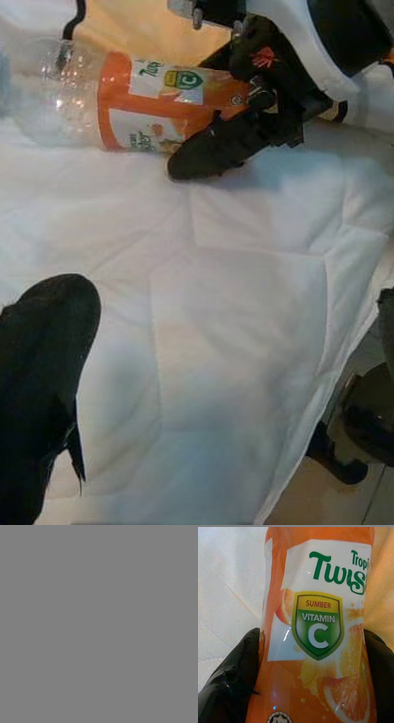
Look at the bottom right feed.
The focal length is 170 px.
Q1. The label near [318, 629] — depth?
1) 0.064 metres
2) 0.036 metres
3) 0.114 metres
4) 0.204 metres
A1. 1) 0.064 metres

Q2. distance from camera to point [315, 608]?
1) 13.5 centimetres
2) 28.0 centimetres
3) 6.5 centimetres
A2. 3) 6.5 centimetres

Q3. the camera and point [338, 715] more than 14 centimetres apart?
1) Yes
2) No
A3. 2) No

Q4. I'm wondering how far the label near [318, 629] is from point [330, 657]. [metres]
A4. 0.012 metres

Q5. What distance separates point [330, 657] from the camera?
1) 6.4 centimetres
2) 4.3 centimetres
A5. 1) 6.4 centimetres

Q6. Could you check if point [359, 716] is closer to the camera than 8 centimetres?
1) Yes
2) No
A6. 1) Yes

